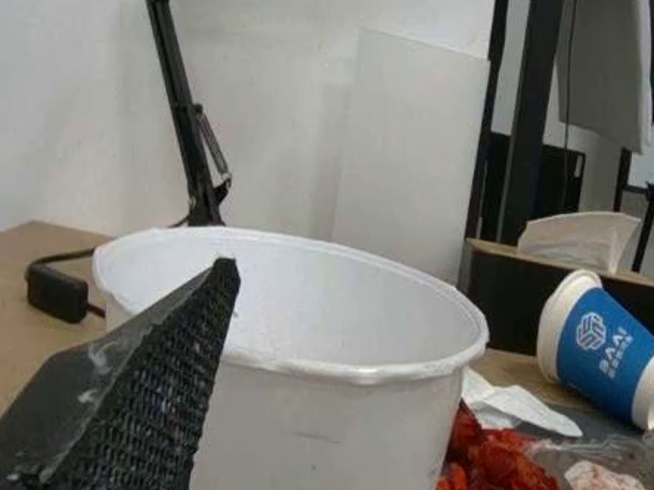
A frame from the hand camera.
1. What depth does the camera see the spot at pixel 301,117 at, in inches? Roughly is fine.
approximately 32 inches
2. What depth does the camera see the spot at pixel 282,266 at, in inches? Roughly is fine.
approximately 20 inches
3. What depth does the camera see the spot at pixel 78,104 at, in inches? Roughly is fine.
approximately 33 inches
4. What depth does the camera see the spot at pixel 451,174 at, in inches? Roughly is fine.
approximately 31 inches
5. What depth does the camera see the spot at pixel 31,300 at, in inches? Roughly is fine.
approximately 24 inches
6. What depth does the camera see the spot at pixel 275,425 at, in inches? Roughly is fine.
approximately 13 inches
